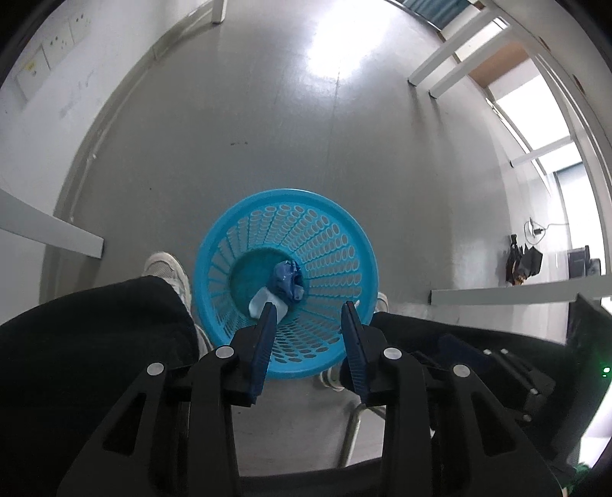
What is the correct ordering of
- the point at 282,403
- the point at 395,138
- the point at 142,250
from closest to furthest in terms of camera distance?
the point at 142,250
the point at 282,403
the point at 395,138

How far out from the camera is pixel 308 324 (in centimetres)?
45.3

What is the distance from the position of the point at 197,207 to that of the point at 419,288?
0.703m

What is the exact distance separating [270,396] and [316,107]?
880 millimetres

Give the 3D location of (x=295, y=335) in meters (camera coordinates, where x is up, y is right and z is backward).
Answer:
(-0.158, -0.026, -0.429)

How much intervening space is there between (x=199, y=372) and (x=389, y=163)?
2.727ft

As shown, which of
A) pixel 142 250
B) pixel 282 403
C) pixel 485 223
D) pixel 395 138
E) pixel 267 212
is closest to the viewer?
pixel 267 212

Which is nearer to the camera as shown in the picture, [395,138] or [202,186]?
[202,186]

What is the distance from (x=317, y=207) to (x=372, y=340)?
0.291m

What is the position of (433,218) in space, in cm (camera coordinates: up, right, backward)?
(13.0, 46.1, -78.1)

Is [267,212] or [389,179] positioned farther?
[389,179]

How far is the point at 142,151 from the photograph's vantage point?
48.3cm

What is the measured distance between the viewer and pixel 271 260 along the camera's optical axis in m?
0.561

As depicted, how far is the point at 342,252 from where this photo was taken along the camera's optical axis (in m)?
0.410

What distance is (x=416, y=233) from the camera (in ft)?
2.419

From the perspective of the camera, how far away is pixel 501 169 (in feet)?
3.788

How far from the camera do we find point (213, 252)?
30.3 centimetres

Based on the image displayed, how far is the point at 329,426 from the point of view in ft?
1.774

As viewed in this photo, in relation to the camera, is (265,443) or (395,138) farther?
(395,138)

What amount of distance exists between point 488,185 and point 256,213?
1.323m

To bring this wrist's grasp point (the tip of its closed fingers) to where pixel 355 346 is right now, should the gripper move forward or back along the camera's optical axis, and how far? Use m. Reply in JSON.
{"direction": "back", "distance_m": 0.040}

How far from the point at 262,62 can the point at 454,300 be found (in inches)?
41.57

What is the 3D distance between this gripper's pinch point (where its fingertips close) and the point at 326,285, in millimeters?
350

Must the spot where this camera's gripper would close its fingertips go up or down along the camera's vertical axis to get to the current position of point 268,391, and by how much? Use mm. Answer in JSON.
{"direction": "down", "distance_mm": 313}

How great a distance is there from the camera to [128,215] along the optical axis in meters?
0.456

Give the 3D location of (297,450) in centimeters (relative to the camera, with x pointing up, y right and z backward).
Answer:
(-56.7, -3.4, -49.6)

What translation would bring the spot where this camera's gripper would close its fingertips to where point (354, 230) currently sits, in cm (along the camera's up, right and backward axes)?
(7.0, 7.1, -22.8)
